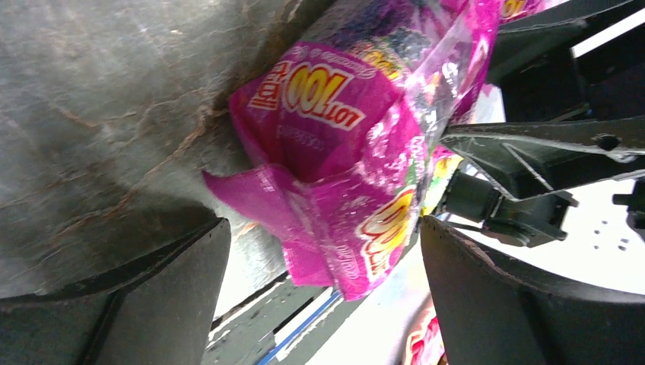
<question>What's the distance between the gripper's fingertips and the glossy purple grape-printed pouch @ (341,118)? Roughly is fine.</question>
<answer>approx 6 centimeters</answer>
